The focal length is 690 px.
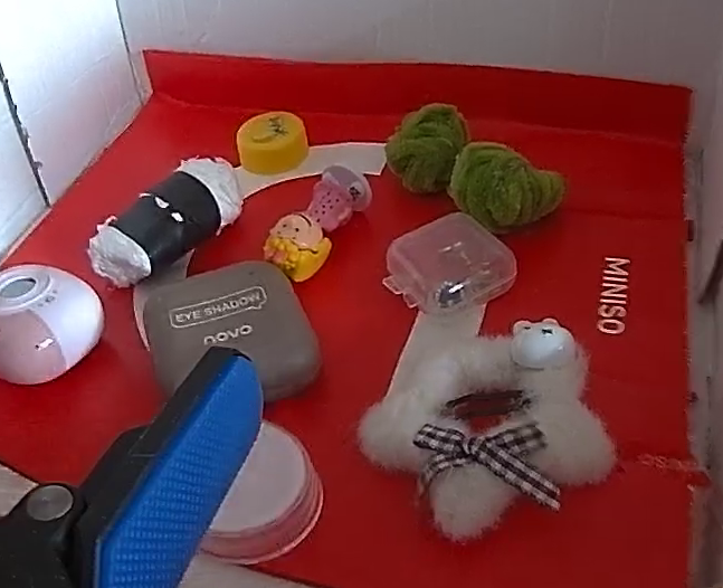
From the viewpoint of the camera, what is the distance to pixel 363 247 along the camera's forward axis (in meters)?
0.222

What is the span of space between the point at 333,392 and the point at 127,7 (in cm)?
20.5

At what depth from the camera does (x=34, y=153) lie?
25.3 cm

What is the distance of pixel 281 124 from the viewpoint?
10.14 inches

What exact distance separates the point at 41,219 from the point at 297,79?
0.122 m

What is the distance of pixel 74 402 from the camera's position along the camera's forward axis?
189mm

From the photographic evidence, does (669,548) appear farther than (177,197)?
No

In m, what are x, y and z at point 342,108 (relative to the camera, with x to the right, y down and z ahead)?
(-0.009, -0.075, 0.278)

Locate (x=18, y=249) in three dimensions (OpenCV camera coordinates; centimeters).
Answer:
(-13.6, -1.2, 24.7)

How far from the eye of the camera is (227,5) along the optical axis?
10.50 inches

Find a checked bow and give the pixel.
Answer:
(488, 443)

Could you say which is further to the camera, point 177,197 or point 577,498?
point 177,197

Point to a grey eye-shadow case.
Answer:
(231,331)

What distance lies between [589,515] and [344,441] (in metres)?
0.063

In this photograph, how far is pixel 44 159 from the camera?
0.850 ft

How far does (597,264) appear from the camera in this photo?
0.201 metres

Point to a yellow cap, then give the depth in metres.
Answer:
(273, 143), 0.252 metres

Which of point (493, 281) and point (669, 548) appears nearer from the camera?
point (669, 548)

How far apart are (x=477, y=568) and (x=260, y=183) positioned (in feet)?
0.518

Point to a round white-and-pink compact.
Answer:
[270, 487]

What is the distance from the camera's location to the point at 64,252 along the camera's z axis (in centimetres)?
24.1

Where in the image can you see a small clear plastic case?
[452, 264]

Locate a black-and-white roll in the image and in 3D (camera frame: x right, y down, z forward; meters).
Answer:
(170, 221), at (-0.061, -0.021, 0.210)
